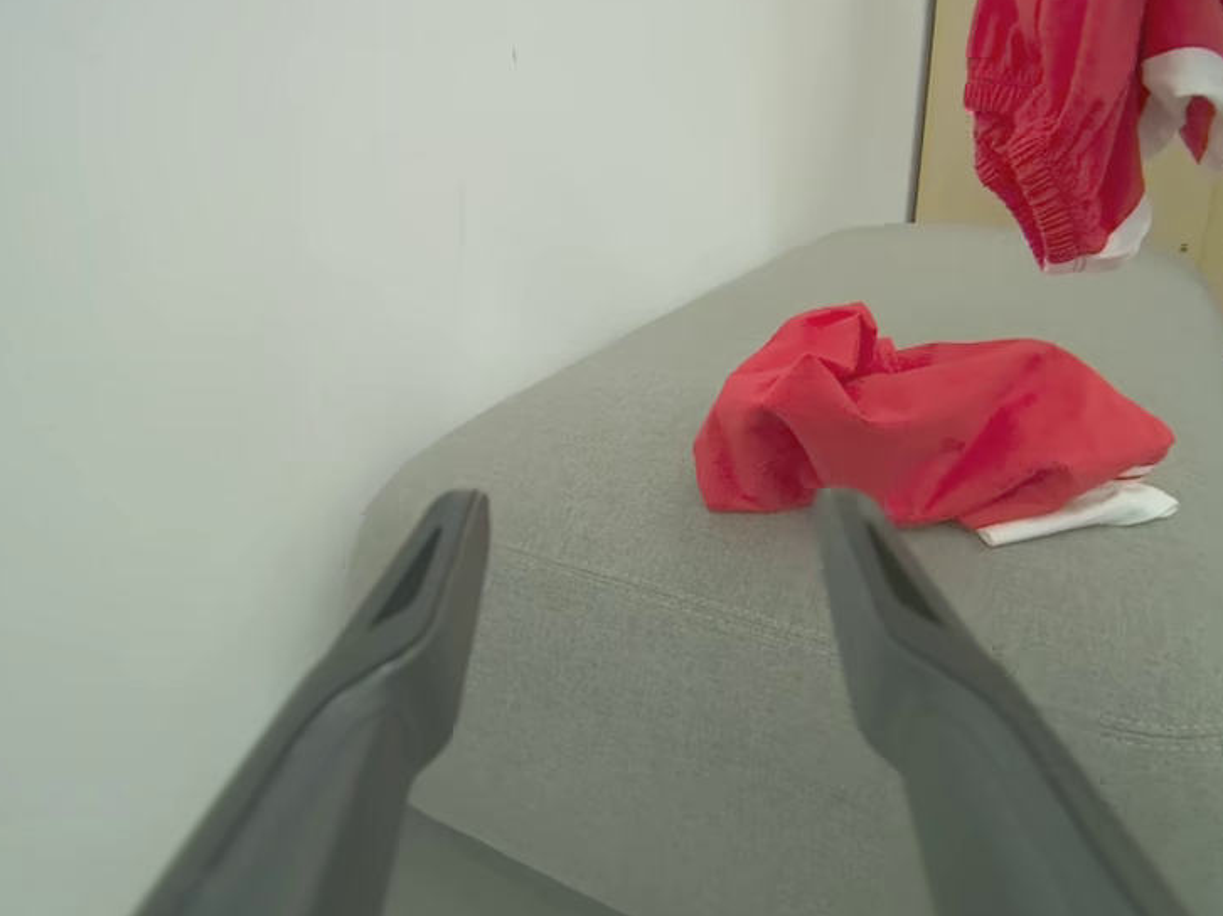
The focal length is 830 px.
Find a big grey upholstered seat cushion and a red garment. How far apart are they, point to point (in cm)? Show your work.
Big grey upholstered seat cushion: at (657, 763), depth ≈ 39.7 cm
Red garment: at (972, 431), depth ≈ 37.5 cm
Gap in the image plane ≈ 21.5 cm
Depth gap = 39.7 − 37.5 = 2.2 cm
Distance = √(gap in the image plane² + depth gap²) = √(21.5² + 2.2²) = 21.6 cm
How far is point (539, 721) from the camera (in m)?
0.432
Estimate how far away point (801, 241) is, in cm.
117.8
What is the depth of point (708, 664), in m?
0.384
